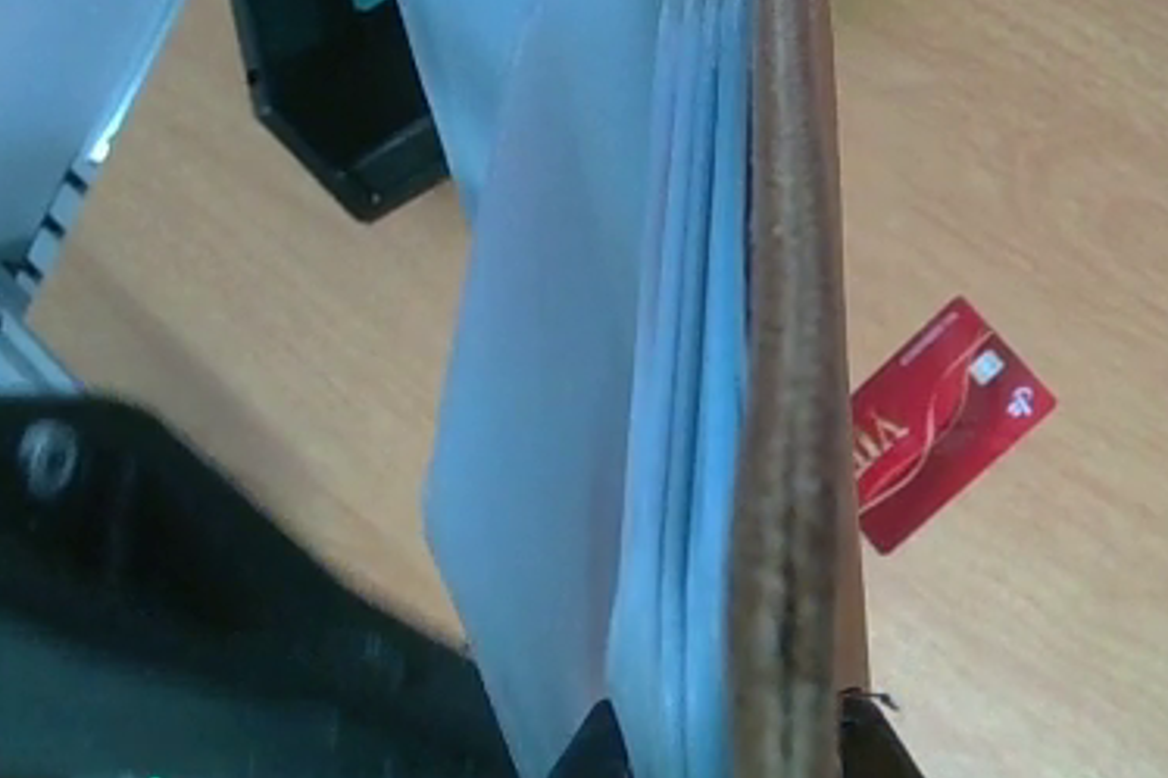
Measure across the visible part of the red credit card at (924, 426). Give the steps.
Real span ≈ 5.1 cm
Edge pixels: (878, 373), (971, 479)
Span in the image = √((971 - 878)² + (479 - 373)²) = 141 px
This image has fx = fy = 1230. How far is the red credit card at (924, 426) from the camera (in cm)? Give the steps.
Depth = focal length × real span / span in the image = 1230 × 5.1 / 141 = 44.5 cm
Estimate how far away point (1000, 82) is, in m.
0.45
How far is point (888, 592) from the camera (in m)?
0.45
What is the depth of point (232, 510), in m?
0.13
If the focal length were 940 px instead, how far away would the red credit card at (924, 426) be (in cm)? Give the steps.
Depth = focal length × real span / span in the image = 940 × 5.1 / 141 = 34.0 cm
